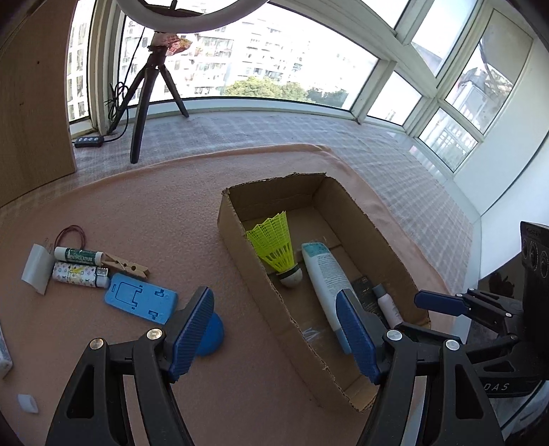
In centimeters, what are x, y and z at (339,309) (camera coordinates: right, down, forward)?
(3.4, 4.5, 10.4)

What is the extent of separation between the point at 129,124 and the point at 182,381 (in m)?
0.470

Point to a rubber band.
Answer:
(73, 233)

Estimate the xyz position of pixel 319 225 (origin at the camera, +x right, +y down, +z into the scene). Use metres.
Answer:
(0.067, 0.004, 0.323)

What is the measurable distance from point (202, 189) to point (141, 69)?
0.251 metres

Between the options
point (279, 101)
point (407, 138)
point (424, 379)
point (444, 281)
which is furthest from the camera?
point (407, 138)

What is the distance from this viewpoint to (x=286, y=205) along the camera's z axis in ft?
1.025

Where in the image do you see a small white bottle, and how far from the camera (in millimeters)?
(388,306), 246 millimeters

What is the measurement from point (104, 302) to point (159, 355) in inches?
6.87

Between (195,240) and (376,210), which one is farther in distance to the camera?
(376,210)

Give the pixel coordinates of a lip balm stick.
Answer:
[78,255]

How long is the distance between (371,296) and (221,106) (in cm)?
52.1

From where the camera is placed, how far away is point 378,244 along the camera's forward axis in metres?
0.269

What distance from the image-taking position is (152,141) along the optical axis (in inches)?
13.57

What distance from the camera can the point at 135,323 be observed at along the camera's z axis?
167 mm

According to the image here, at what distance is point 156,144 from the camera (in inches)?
13.40

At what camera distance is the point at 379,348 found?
2.54 inches

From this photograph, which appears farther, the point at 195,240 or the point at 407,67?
the point at 407,67

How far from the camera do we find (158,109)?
392 millimetres

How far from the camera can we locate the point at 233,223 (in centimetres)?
21.2

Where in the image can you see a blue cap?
(344, 342)

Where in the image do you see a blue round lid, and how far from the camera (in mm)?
(212, 334), 179 mm

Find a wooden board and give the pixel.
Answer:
(27, 114)
